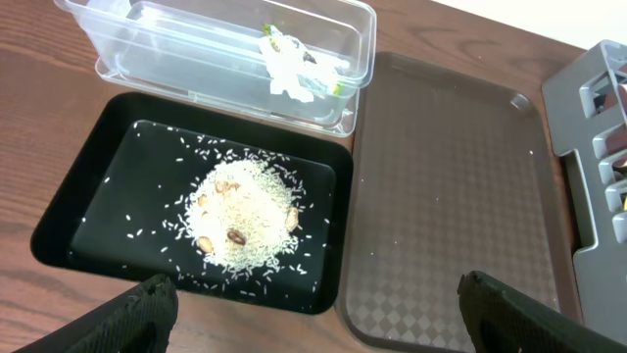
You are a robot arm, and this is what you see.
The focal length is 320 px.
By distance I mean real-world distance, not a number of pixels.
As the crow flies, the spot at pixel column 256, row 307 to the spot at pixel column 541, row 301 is 0.341 meters.
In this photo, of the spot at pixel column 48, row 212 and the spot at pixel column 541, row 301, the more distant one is the spot at pixel column 541, row 301.
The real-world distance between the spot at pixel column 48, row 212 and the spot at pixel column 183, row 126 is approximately 0.154 meters.
